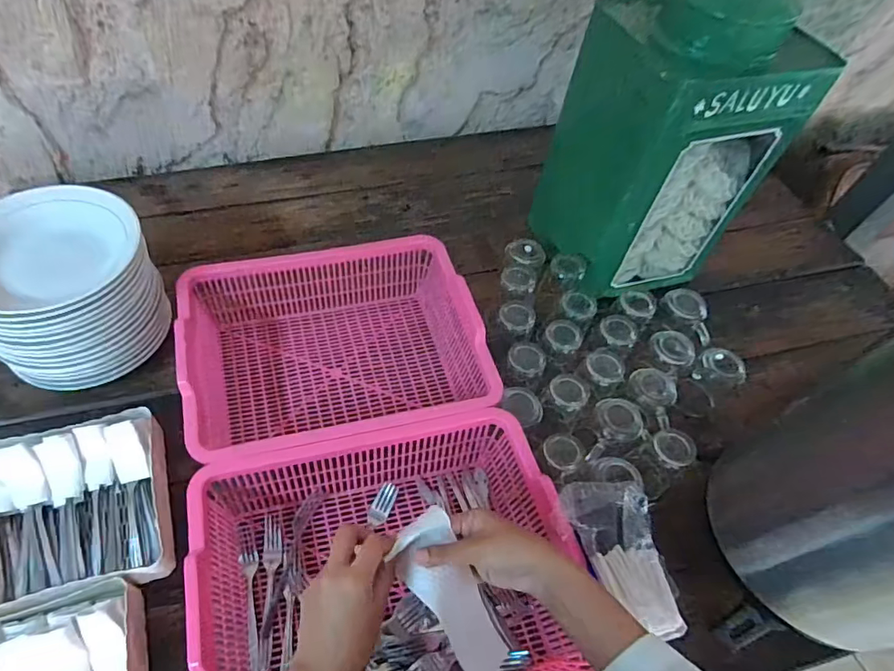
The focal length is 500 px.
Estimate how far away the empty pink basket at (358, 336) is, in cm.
71.5
